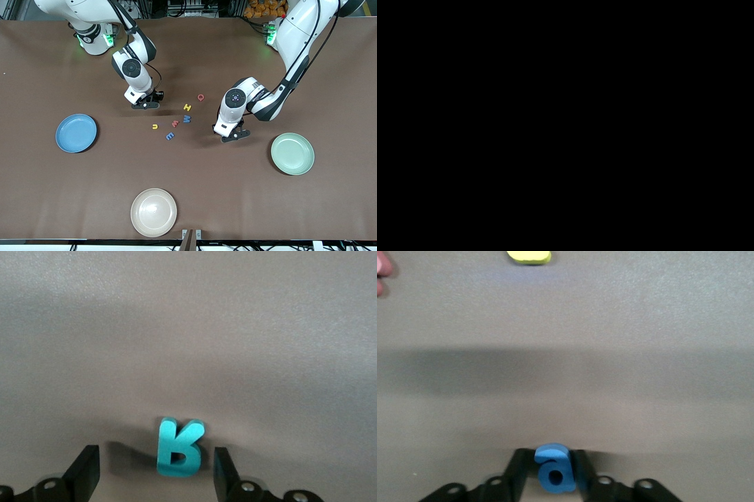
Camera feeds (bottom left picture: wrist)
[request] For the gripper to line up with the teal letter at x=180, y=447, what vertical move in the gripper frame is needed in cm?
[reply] up by 1.7
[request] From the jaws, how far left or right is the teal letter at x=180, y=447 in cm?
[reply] right by 1.4
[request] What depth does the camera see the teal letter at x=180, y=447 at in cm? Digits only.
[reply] 15.0
